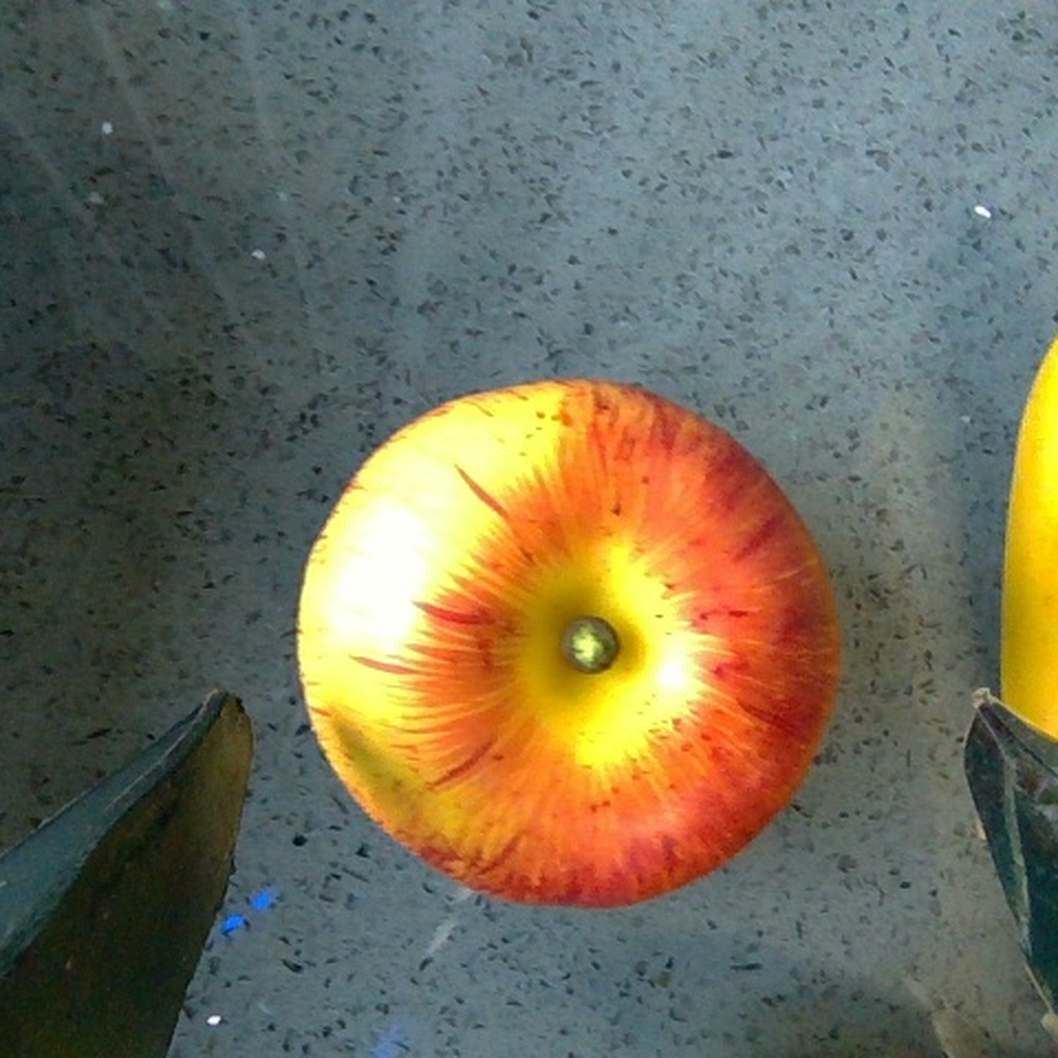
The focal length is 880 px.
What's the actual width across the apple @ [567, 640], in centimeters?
7 cm
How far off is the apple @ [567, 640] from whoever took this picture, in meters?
0.11 m
